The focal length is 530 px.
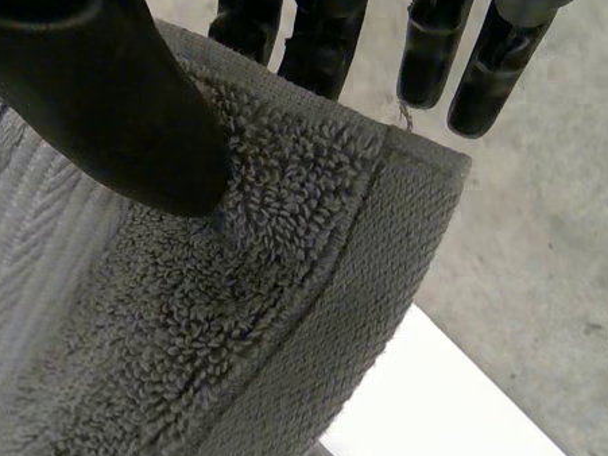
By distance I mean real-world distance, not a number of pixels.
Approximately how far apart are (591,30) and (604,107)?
7.2 cm

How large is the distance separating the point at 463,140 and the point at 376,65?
0.445 ft

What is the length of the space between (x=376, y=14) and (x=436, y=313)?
34.4 cm

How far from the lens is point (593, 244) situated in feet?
1.68

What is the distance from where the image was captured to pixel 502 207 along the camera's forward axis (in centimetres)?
55.4

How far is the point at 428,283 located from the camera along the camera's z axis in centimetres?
59.6

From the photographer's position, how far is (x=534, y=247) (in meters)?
0.54

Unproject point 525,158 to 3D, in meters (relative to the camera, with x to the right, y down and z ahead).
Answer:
(0.216, -0.068, 0.542)

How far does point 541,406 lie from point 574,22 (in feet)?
1.21

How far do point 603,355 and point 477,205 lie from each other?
18.2cm

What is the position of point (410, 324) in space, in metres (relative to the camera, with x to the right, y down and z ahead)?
(0.108, 0.099, 0.549)

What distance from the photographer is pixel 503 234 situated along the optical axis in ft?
1.81

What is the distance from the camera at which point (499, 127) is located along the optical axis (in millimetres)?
554

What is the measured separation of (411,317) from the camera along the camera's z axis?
0.57 meters

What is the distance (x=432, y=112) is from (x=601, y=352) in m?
0.29

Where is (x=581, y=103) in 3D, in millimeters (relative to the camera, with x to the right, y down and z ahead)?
(256, -115, 515)

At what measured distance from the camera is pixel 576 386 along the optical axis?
1.706 feet

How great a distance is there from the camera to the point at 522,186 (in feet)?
1.78
